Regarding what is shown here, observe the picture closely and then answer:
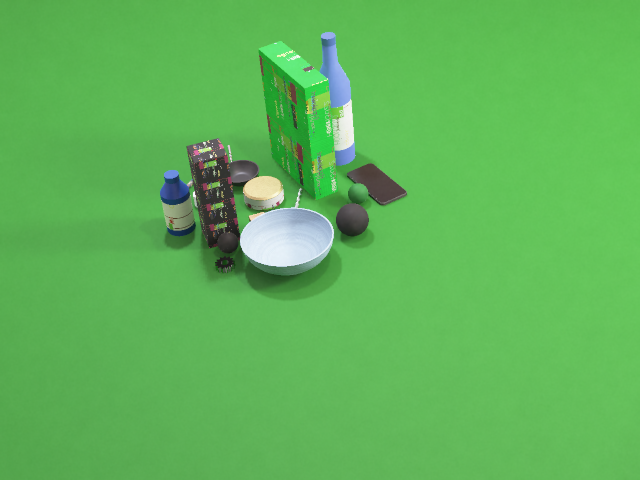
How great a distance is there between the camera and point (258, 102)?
9.060 ft

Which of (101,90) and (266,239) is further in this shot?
(101,90)

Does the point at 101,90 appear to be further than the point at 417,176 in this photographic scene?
Yes

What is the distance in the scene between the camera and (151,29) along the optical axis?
3.10 m

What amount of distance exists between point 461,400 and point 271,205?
2.192ft

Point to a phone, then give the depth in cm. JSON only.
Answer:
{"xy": [377, 184], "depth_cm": 244.6}

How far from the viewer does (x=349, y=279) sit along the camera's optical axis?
2.22 m

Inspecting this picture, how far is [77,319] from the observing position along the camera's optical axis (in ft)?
7.20

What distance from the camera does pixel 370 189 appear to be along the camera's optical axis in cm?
243.4

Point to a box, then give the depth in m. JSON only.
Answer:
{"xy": [213, 190], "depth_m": 2.253}

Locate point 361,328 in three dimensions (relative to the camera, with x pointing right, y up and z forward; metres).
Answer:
(0.076, -0.163, 2.112)

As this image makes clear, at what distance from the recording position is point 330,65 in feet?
7.86

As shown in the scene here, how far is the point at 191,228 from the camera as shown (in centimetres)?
237.6

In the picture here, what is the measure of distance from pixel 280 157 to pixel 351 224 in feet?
1.06

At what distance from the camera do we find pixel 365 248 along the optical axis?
2294 mm

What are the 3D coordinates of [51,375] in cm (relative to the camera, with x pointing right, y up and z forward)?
(-48.7, -24.6, 208.1)

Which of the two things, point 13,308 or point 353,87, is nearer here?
point 13,308

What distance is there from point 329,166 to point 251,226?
228mm

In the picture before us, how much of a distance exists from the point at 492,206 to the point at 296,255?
16.65 inches
